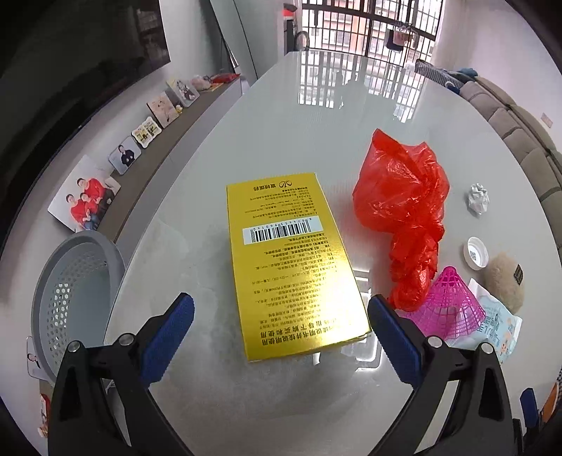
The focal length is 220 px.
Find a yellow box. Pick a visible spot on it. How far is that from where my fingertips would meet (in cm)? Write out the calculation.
Where the fingertips would meet: at (280, 290), depth ≈ 13.1 cm
Yellow box: at (297, 293), depth ≈ 10.5 cm
Forward = object depth - fingertip depth = 10.5 - 13.1 = -2.6 cm
Right of the fingertips ≈ 0.9 cm
Down from the fingertips ≈ -0.5 cm
Total distance = sqrt(forward^2 + right^2 + down^2) = sqrt((-2.6)^2 + 0.9^2 + (-0.5)^2) = 2.8 cm
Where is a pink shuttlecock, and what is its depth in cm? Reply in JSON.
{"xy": [449, 312], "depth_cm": 14.1}
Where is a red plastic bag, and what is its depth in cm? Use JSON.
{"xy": [400, 190], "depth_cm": 15.0}
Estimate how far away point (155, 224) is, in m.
0.210
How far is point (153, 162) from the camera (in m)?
0.816
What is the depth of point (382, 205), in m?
0.161
